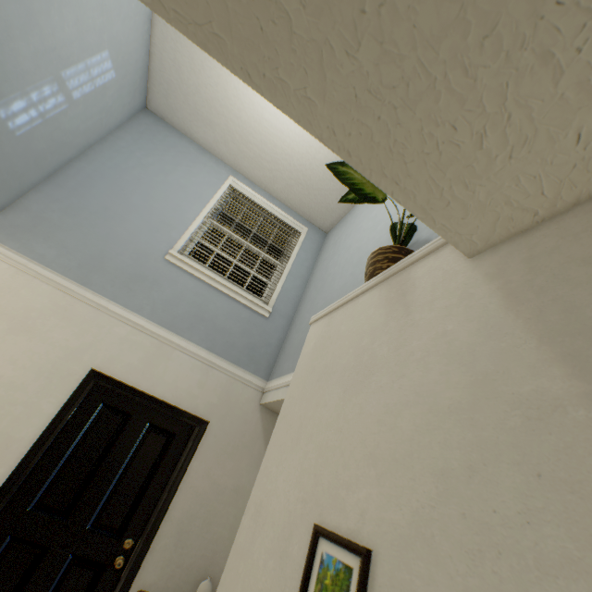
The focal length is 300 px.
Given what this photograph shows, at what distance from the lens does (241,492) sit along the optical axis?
270 centimetres

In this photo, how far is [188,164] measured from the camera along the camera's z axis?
3.82m

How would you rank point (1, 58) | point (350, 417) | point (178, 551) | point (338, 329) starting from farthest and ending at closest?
point (178, 551) → point (1, 58) → point (338, 329) → point (350, 417)

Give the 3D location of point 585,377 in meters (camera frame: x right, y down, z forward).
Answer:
(0.45, 0.13, 0.46)

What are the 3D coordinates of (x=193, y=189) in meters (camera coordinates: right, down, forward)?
(-1.28, -1.34, 3.71)

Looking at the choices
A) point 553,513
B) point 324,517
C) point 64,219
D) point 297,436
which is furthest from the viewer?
point 64,219

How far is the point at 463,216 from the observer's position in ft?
2.40

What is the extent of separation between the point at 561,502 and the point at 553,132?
0.61 metres

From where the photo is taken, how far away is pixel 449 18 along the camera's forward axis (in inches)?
18.7

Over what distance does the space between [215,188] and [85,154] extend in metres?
1.40

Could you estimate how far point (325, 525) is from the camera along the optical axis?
76cm

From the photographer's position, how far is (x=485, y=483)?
0.50m

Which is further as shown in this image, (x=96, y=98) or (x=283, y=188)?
(x=283, y=188)

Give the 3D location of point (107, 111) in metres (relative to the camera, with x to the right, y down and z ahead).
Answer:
(-2.04, -2.00, 3.20)

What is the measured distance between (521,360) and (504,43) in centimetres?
54

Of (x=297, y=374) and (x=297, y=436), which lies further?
(x=297, y=374)

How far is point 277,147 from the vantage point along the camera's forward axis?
145 inches

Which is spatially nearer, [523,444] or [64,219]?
[523,444]

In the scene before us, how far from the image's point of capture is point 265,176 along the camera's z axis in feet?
13.3

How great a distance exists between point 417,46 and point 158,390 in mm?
2935

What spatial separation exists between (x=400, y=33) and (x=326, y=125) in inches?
8.1

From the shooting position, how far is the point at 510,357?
0.58m

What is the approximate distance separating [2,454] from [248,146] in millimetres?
3783
